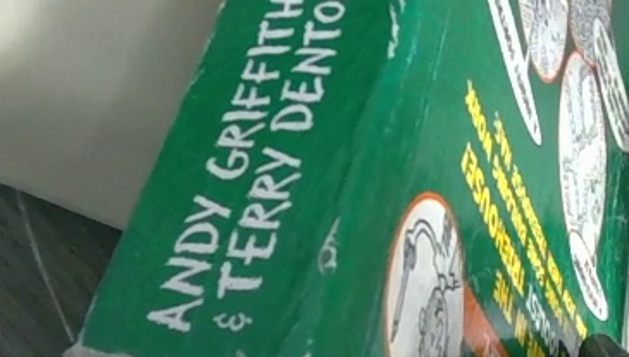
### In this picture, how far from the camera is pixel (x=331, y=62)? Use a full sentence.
The z-distance from the camera to pixel (x=331, y=62) is 78 millimetres.

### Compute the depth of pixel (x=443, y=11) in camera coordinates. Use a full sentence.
The camera sees pixel (x=443, y=11) at a depth of 86 millimetres.

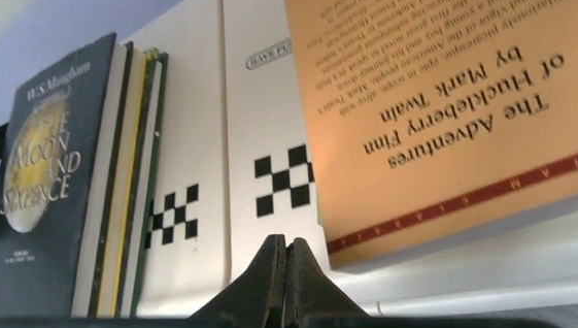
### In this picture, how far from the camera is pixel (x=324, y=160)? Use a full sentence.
The z-distance from the camera to pixel (x=324, y=160) is 156 millimetres.

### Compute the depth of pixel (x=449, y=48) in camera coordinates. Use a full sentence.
The camera sees pixel (x=449, y=48) at a depth of 136 millimetres.

